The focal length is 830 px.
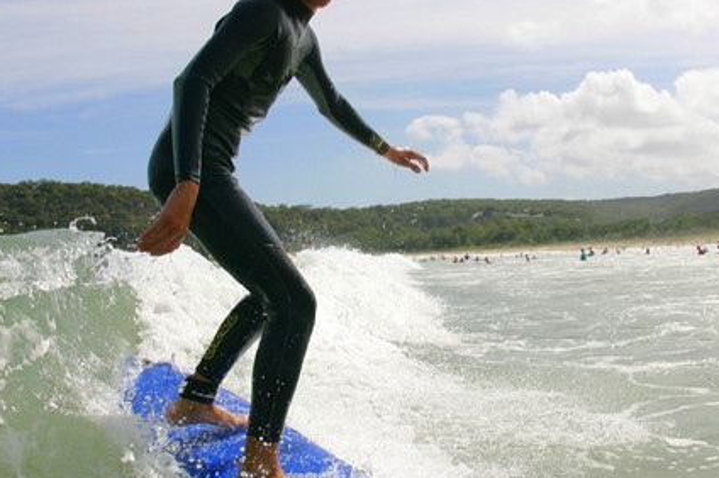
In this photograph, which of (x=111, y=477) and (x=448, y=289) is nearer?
(x=111, y=477)

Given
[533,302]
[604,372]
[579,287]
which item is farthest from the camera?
[579,287]

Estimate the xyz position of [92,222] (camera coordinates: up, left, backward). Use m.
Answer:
(0.17, 2.73, -8.47)

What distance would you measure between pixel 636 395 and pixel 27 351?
4.92 meters

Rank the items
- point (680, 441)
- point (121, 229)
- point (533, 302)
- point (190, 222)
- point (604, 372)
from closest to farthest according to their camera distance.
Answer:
point (190, 222) < point (680, 441) < point (604, 372) < point (121, 229) < point (533, 302)

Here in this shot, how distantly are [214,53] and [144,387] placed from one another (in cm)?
267

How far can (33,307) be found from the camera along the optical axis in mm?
6066

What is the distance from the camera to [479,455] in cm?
536

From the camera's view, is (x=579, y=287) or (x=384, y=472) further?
(x=579, y=287)

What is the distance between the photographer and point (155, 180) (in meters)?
3.69

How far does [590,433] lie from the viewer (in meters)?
5.87

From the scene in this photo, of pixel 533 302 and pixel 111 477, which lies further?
pixel 533 302

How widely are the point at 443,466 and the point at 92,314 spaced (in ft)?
11.6

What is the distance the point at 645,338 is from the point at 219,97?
9086 mm

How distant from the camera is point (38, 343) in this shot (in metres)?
5.64

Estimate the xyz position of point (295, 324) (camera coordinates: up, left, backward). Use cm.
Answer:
(-37, 28, -359)

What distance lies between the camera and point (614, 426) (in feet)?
19.9

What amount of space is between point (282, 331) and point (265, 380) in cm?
22

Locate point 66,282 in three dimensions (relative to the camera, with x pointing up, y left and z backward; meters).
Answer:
(-0.36, 2.42, -6.85)

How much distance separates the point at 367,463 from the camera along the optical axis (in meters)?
4.74

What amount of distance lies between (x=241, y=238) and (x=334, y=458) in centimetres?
146

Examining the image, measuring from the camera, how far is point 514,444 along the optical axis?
558cm

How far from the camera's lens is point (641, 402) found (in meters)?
6.89
